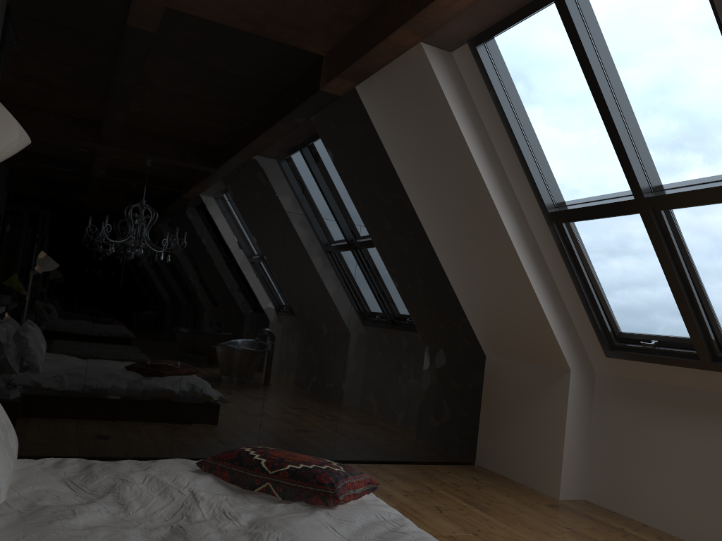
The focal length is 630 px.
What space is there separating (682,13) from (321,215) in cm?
297

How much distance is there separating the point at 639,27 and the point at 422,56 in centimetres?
155

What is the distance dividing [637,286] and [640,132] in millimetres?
1155

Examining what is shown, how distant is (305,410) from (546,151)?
2.74 meters

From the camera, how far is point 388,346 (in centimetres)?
545

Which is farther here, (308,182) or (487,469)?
(487,469)

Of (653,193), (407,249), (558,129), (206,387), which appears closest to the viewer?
(653,193)

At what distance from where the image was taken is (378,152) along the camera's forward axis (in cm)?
546

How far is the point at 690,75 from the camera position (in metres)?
3.23

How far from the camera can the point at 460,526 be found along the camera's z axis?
12.7ft

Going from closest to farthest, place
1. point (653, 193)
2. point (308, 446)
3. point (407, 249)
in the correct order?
point (653, 193) → point (308, 446) → point (407, 249)

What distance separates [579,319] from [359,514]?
9.62 feet

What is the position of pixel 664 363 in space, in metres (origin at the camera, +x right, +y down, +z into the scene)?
(2.09, 0.64, 4.32)

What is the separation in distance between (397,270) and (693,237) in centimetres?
245

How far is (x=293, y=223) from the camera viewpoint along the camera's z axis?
510cm

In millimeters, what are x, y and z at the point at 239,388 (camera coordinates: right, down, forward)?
(-950, 922, 4883)

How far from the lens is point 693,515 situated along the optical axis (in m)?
4.11

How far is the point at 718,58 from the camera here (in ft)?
10.1

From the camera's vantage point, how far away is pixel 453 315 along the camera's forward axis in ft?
18.9

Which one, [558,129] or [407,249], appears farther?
[407,249]

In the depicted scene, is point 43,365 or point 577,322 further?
point 577,322

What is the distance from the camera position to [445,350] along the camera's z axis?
570 cm

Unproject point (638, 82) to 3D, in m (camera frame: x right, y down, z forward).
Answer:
(1.55, -1.05, 3.49)
